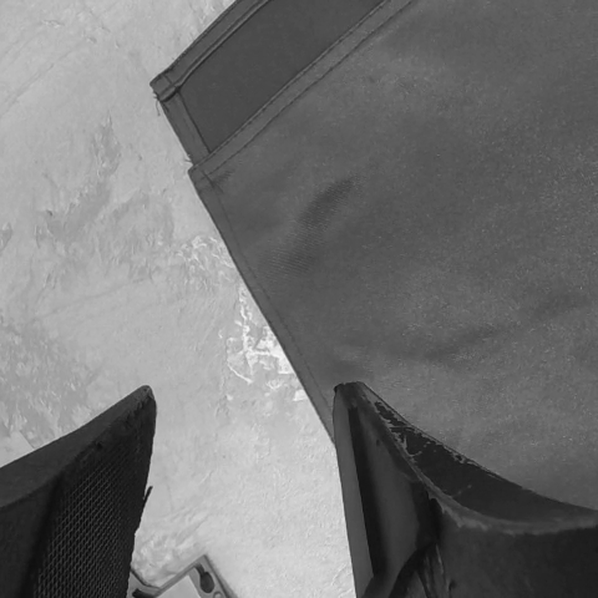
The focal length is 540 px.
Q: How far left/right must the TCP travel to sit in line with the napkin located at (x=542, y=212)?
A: 92 mm right
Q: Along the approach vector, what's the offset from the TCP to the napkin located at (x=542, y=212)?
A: approx. 56 mm
